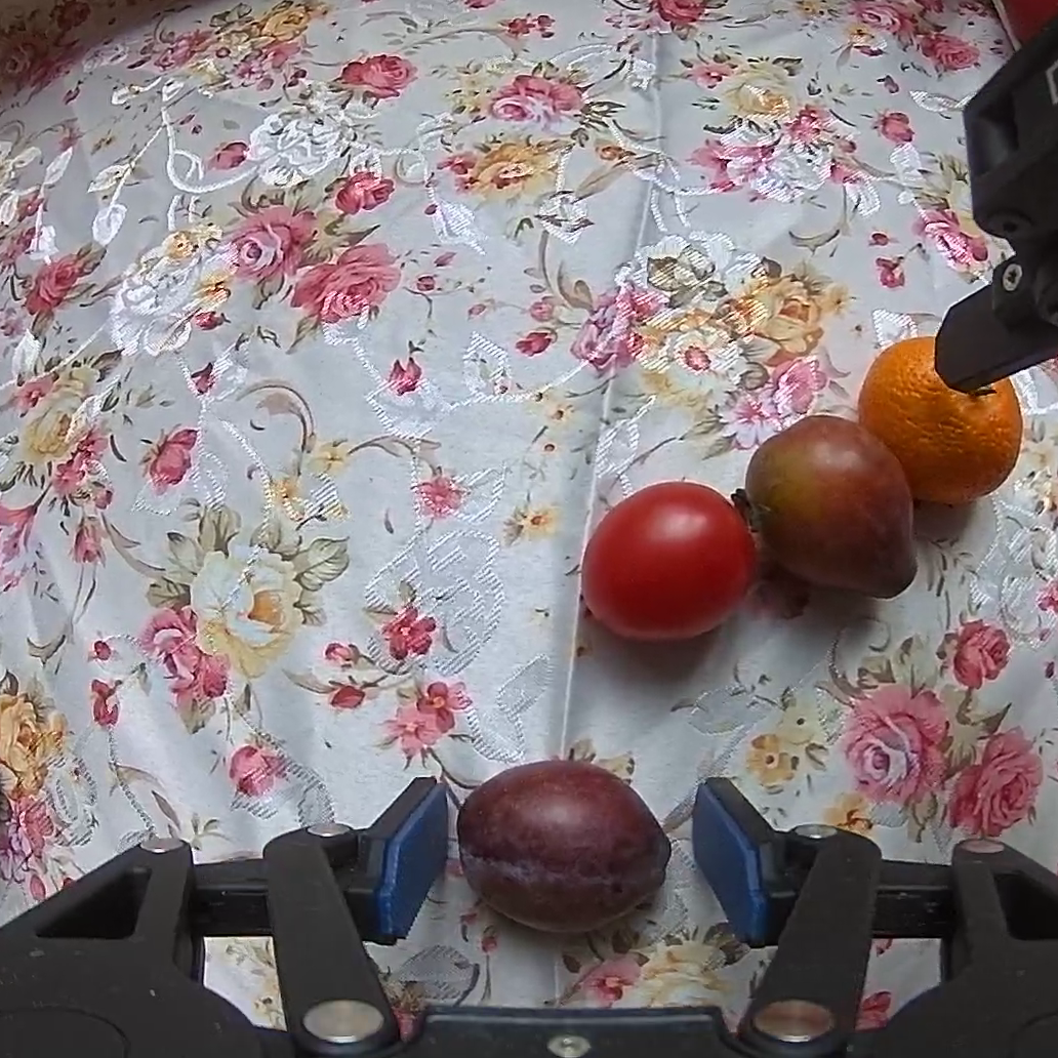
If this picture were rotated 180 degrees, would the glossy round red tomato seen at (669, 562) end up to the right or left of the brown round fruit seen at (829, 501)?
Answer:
right
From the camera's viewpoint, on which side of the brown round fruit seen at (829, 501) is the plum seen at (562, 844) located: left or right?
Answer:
left
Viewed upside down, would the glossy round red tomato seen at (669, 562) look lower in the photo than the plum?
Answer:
yes
